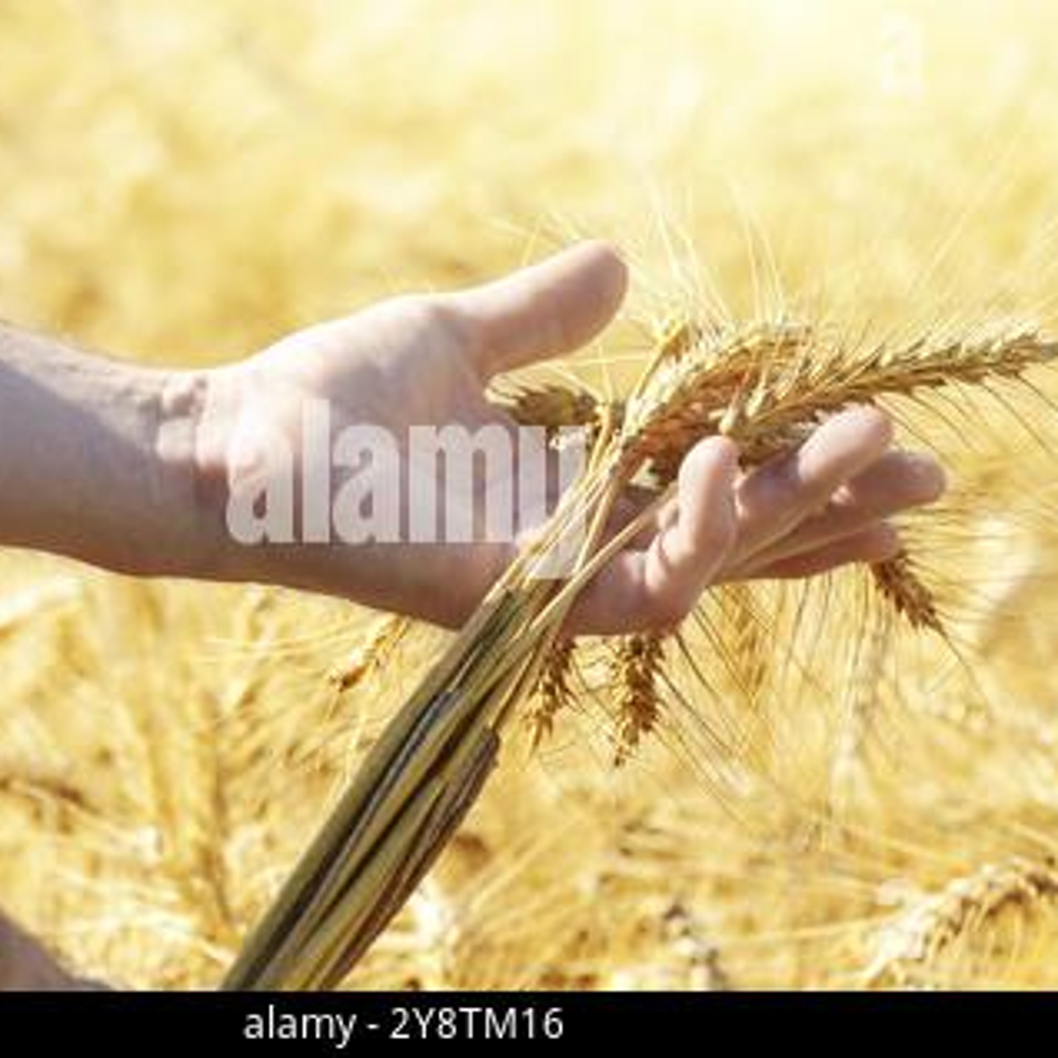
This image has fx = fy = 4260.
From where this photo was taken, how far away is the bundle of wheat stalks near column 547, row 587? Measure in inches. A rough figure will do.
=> 43 inches
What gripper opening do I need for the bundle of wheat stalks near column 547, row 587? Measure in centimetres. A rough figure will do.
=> 8 centimetres
